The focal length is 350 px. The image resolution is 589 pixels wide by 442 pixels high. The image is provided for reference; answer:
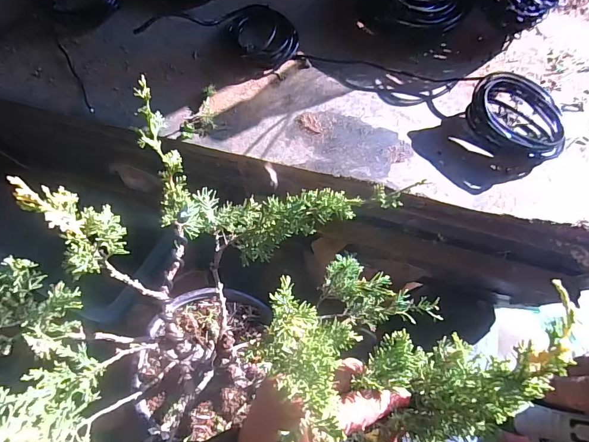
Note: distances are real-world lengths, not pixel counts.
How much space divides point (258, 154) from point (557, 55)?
316 millimetres

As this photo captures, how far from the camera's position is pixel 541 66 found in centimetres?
36.6

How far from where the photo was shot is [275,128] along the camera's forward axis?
337mm

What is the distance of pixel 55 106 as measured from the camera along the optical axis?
332mm

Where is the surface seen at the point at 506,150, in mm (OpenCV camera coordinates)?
(190, -63, 329)

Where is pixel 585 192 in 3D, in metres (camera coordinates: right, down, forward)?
(0.254, -0.024, 0.321)

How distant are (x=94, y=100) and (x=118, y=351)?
24.0 centimetres

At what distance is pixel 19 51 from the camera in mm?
349

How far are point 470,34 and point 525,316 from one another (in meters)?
0.465

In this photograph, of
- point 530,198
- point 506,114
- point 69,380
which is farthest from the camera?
point 506,114

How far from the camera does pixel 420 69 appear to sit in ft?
1.187

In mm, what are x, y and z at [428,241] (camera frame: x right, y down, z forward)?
(141, 22, 379)

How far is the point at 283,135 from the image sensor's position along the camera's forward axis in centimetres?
33.4

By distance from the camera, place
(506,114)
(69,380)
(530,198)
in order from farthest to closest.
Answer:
1. (506,114)
2. (530,198)
3. (69,380)

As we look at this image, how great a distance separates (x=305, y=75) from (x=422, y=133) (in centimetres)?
12.6

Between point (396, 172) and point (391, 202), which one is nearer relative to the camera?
point (391, 202)

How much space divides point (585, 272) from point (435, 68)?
0.861 ft

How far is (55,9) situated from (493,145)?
1.470 feet

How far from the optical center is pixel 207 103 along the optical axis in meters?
0.336

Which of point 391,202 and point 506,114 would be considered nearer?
point 391,202

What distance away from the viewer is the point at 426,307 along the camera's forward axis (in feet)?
1.000

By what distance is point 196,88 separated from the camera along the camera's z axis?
13.68 inches

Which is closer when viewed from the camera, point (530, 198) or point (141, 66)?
point (530, 198)
